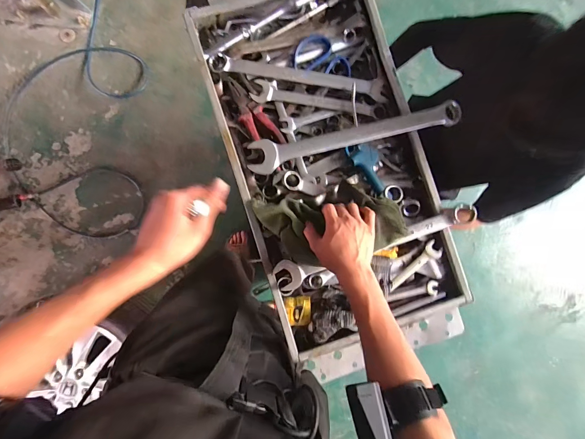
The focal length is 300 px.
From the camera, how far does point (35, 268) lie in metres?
1.197

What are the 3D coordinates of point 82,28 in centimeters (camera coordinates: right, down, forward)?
(-85.5, -77.9, 123.9)

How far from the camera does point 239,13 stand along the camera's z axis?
567 mm

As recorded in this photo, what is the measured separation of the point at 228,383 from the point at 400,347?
0.205m

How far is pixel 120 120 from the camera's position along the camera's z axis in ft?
4.078

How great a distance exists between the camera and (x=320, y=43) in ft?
1.902

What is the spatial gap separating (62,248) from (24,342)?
3.811 feet

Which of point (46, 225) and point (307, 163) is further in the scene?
point (46, 225)

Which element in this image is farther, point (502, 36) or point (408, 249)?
point (502, 36)

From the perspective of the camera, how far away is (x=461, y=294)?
56.8 cm

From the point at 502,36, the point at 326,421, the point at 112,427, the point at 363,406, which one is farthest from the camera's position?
the point at 502,36

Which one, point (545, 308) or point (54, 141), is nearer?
point (54, 141)

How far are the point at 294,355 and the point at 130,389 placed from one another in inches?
12.07

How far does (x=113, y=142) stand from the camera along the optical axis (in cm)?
124.2

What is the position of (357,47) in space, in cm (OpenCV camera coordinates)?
(13.0, -34.3, 60.7)

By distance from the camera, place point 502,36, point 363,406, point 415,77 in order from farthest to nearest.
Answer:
point 415,77 → point 502,36 → point 363,406

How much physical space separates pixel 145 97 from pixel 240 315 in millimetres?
1168

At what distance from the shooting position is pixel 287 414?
13.13 inches

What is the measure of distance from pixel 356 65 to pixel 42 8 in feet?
4.478

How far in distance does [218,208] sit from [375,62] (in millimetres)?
447

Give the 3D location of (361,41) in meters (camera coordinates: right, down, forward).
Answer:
(0.136, -0.351, 0.599)

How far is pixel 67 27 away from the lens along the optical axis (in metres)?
1.224

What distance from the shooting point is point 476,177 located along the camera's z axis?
0.861 m
